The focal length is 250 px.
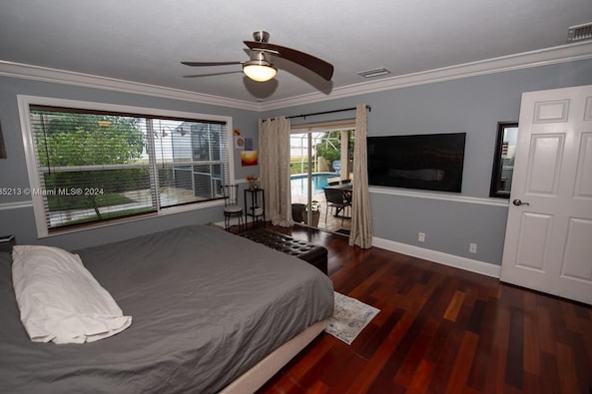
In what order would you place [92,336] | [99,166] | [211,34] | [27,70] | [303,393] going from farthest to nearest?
[99,166] > [27,70] > [211,34] > [303,393] > [92,336]

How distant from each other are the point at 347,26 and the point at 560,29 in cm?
177

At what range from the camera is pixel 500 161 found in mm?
2886

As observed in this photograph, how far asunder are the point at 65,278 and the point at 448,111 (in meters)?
3.99

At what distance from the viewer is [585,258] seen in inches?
96.4

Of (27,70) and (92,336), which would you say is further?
(27,70)

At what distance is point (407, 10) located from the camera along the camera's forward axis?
1744mm

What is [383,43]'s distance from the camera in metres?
2.28

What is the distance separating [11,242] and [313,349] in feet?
10.3

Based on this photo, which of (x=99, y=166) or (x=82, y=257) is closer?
(x=82, y=257)

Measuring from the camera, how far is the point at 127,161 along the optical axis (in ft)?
11.8

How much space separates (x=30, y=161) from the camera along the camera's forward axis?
2.84m

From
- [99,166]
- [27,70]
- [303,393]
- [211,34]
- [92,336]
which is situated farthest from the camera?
[99,166]

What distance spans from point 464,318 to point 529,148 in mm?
1878

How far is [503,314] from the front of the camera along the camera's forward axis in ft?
7.78

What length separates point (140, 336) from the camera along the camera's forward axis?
1.26 meters

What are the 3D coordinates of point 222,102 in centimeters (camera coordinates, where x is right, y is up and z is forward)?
(-134, 173, 449)

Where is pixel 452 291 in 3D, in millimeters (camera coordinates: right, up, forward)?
(1702, -1026, 2740)

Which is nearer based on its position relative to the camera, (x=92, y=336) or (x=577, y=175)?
(x=92, y=336)

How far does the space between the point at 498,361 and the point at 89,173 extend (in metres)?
4.70

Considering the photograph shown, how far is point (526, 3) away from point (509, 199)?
6.43 feet

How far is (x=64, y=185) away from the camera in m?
3.12

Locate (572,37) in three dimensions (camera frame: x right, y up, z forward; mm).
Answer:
(2418, 1401, 2165)
